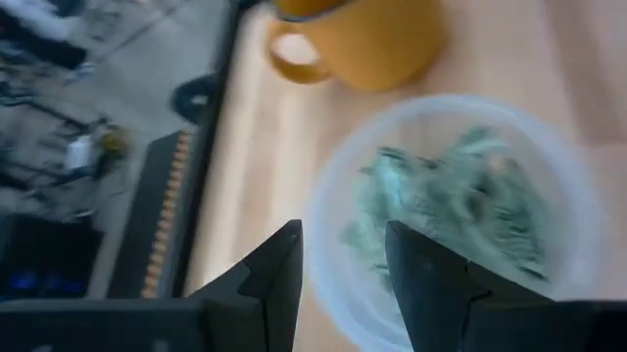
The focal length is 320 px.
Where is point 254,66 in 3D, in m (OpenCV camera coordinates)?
(-0.073, -0.132, 0.373)

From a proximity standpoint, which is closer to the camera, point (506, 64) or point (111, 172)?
point (506, 64)

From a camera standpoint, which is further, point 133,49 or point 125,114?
point 133,49

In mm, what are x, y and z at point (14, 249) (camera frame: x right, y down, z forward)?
(-1803, 423, 1876)

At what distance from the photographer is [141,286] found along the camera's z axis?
5.822 feet

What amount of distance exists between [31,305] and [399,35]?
0.22m

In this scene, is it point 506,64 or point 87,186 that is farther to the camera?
point 87,186

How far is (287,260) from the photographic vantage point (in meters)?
0.07

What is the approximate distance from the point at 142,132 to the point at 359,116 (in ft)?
8.68

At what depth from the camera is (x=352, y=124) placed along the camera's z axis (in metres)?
0.26

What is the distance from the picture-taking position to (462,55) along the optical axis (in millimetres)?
229

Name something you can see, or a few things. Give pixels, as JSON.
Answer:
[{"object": "clear plastic cup", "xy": [441, 215]}]

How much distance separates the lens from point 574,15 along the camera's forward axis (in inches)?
7.71

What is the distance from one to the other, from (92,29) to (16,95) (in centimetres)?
128.2

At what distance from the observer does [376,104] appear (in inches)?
10.11

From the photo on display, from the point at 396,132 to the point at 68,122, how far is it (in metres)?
3.58

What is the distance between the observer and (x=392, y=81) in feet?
0.80

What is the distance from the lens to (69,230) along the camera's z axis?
2.12 meters
